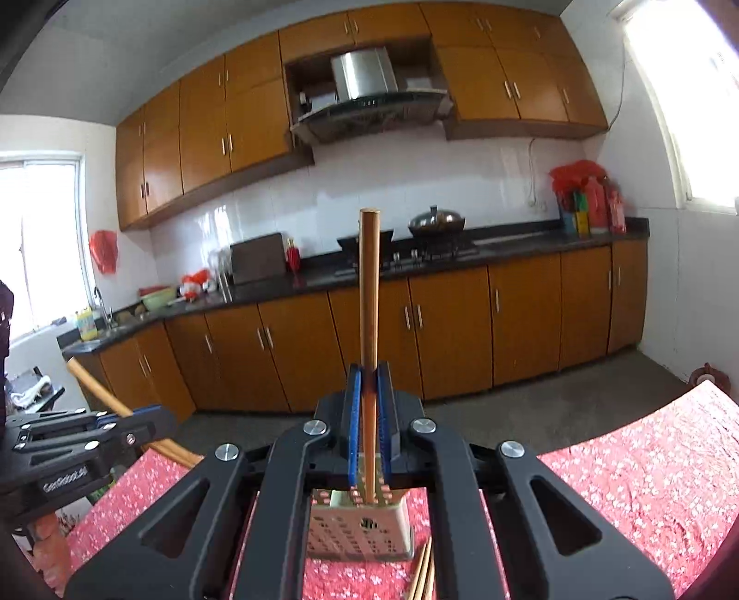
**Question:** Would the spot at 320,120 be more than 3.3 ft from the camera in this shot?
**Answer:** yes

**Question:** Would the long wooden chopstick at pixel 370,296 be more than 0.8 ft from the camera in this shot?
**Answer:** no

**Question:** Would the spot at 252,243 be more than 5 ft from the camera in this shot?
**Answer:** yes

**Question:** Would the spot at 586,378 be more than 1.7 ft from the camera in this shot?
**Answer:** yes

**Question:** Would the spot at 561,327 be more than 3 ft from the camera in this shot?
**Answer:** yes

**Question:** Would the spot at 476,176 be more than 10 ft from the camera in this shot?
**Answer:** no

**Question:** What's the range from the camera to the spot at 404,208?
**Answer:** 5.7 ft

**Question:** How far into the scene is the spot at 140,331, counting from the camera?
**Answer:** 4.2 ft

